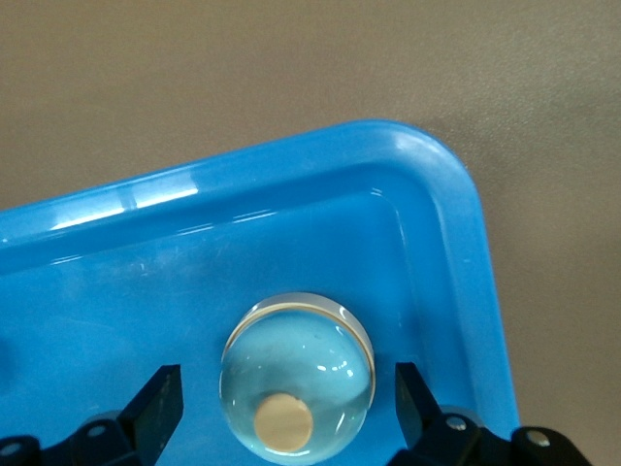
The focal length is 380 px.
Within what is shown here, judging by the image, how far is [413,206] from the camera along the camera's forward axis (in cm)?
13.6

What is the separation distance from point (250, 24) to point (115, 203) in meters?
0.089

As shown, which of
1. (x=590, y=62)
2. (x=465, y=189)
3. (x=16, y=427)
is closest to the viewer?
(x=465, y=189)

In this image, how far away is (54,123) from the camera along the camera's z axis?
167 millimetres

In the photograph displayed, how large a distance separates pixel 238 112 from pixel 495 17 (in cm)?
10.7

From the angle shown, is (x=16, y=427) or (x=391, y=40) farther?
(x=16, y=427)

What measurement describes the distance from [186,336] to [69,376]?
0.215ft

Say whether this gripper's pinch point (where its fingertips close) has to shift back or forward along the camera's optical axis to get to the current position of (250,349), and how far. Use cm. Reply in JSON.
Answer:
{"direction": "back", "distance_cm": 2.9}

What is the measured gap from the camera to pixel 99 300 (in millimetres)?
173

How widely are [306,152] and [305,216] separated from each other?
39 millimetres

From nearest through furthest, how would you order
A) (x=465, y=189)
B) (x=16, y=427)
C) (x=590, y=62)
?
(x=465, y=189), (x=590, y=62), (x=16, y=427)

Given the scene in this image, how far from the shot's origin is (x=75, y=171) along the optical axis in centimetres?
16.9

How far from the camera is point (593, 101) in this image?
0.465 ft

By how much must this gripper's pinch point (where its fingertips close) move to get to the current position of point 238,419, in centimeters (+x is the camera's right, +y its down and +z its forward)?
(-1.6, 0.7, -3.0)

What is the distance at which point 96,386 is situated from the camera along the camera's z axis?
0.589 ft

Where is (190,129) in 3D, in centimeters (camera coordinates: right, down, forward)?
(-5.3, -4.5, 16.1)

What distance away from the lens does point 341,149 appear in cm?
12.1

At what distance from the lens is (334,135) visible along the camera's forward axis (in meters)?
0.121

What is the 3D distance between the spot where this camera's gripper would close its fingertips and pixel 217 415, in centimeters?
4.3

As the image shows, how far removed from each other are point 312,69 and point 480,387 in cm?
13.6

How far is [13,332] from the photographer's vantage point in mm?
181

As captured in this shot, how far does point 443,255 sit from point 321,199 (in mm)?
53

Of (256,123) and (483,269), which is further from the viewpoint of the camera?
(256,123)

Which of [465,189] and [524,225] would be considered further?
[524,225]

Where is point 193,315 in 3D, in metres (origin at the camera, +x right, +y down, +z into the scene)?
(-0.054, 0.036, 0.168)

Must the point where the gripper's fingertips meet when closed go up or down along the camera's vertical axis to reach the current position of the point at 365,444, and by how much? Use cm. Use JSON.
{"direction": "down", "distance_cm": 3.5}

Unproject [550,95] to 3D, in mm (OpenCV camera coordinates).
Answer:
(92, -53, 143)
